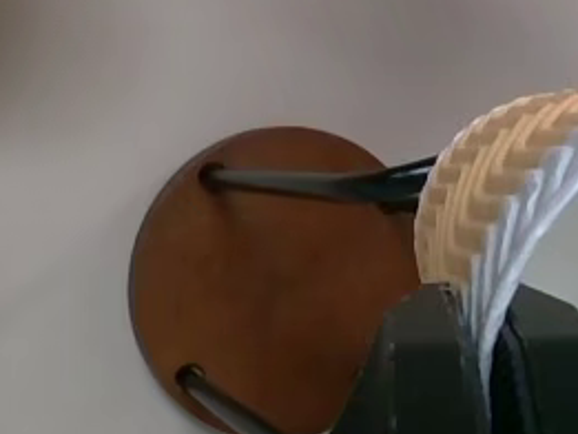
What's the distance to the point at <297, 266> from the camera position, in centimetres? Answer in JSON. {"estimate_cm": 30.7}
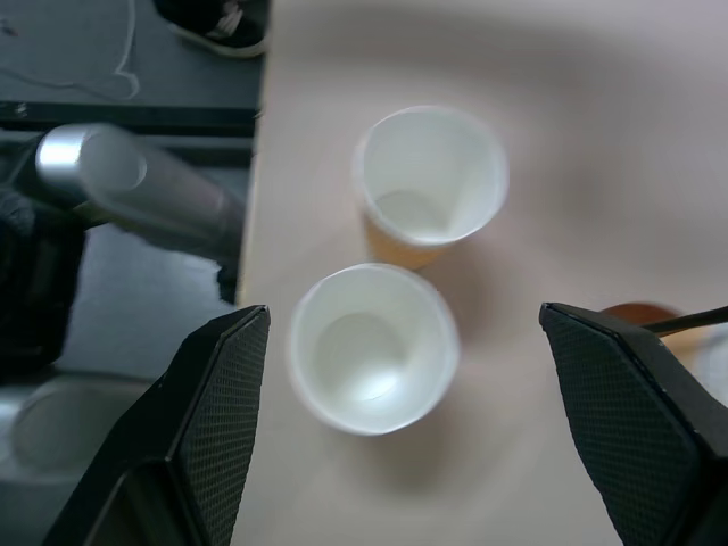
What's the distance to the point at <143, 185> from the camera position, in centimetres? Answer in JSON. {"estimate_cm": 42.4}
